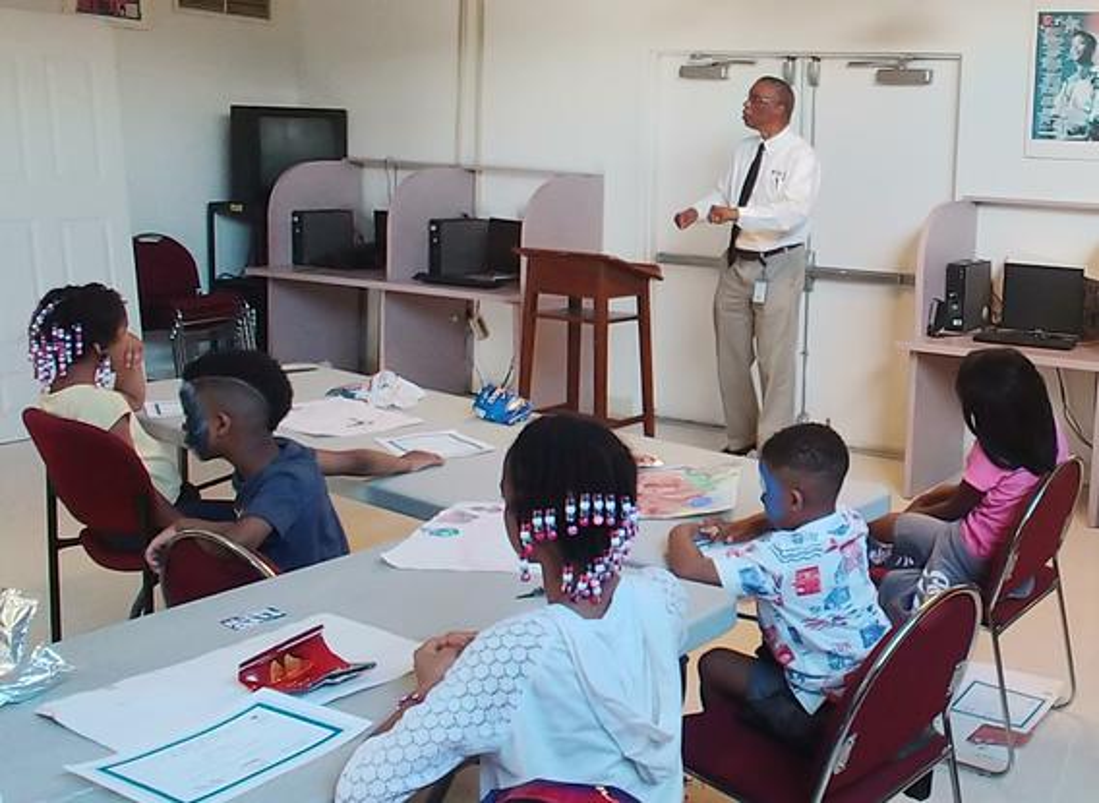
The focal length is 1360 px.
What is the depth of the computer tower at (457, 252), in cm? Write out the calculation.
Opposite edges: (458, 217), (458, 278)
Real size: about 29.7 cm
Apparent size = 278 - 217 = 61 px
Depth = focal length * real size / apparent size = 1360 * 29.7 / 61 = 662.2 cm
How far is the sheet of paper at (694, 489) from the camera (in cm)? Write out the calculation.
Opposite edges: (637, 492), (738, 492)
Real size: about 19.5 cm
Apparent size = 738 - 637 = 101 px
Depth = focal length * real size / apparent size = 1360 * 19.5 / 101 = 262.6 cm
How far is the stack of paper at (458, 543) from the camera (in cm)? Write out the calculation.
Opposite edges: (380, 555), (519, 562)
Real size: about 22.9 cm
Apparent size = sqrt((519 - 380)^2 + (562 - 555)^2) = 139 px
Depth = focal length * real size / apparent size = 1360 * 22.9 / 139 = 224.1 cm
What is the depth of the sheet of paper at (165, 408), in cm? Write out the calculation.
Opposite edges: (143, 407), (182, 409)
Real size: about 9.5 cm
Apparent size = sqrt((182 - 143)^2 + (409 - 407)^2) = 39 px
Depth = focal length * real size / apparent size = 1360 * 9.5 / 39 = 331.3 cm
